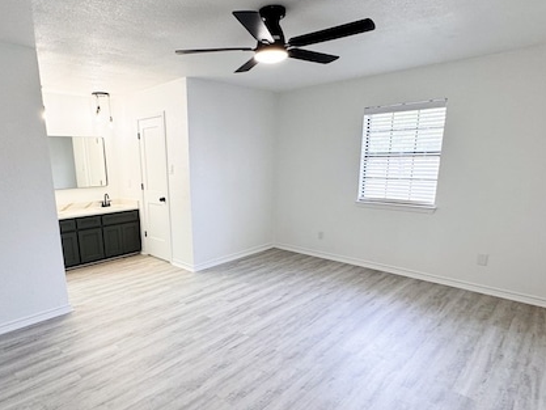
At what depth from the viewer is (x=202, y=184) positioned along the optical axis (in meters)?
4.55

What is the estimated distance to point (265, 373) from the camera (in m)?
2.39

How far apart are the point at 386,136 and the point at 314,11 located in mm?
2466

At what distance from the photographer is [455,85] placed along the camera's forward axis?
13.7 ft

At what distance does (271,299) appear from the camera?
3.71 m

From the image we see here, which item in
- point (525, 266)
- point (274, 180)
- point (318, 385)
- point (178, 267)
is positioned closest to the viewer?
point (318, 385)

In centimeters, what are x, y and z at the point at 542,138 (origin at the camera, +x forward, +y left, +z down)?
(377, -245, -59)

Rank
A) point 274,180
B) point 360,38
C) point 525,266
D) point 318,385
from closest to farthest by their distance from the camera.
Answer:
point 318,385 → point 360,38 → point 525,266 → point 274,180

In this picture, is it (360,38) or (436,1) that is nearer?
(436,1)

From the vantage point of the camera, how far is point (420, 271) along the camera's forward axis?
4533 millimetres

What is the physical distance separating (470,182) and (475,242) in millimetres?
656

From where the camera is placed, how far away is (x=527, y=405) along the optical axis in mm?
2302

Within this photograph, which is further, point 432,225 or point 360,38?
point 432,225

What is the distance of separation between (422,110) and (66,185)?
487 centimetres

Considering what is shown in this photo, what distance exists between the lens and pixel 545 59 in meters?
3.71

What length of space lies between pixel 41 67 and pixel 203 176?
2.16 meters

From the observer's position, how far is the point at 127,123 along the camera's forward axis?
16.7 feet

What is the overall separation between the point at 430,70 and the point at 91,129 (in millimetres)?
4585

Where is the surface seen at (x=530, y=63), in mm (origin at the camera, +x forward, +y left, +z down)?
(3771, -2313, -1277)

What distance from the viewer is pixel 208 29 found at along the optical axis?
2.70m

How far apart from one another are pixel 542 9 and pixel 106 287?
455 centimetres

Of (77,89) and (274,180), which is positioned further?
(274,180)

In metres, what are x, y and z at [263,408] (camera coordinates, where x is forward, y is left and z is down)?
(2.06, 0.07, 1.26)
